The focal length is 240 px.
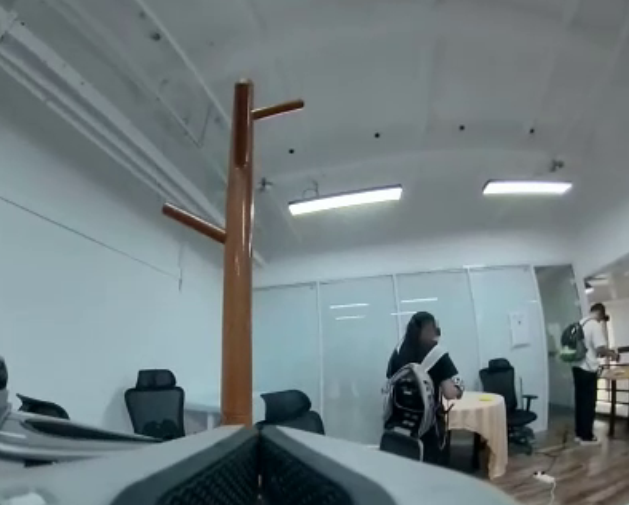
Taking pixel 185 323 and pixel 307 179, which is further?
pixel 307 179

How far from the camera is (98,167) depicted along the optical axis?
148.2 centimetres

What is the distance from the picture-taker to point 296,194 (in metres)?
3.492

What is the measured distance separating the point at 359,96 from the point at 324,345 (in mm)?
2981

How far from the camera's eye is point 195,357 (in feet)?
7.397

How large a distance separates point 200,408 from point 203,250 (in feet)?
6.198

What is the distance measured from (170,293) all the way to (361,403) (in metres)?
2.703

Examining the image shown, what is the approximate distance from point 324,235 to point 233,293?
3585 millimetres

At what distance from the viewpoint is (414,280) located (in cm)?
334.2

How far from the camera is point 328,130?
278.3cm

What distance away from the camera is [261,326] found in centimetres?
337.2

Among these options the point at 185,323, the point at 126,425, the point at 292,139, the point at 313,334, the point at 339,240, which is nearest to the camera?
the point at 126,425

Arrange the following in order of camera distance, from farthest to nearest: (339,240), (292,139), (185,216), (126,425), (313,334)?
(339,240), (313,334), (292,139), (126,425), (185,216)

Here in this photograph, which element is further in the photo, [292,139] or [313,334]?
[313,334]

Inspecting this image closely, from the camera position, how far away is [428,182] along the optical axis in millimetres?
3454

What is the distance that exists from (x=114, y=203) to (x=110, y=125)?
2.260 feet

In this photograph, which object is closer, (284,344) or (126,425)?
(126,425)

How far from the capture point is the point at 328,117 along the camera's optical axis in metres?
2.627

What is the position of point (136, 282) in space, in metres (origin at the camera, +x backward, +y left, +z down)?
(-1.714, 1.525, 0.203)

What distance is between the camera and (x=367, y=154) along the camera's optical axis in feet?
10.263

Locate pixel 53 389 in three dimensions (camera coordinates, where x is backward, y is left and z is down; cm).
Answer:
(-77.9, 159.2, 77.9)

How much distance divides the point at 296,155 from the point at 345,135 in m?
0.652

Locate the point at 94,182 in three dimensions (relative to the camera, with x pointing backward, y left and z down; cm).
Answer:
(-143.7, 167.7, -65.1)
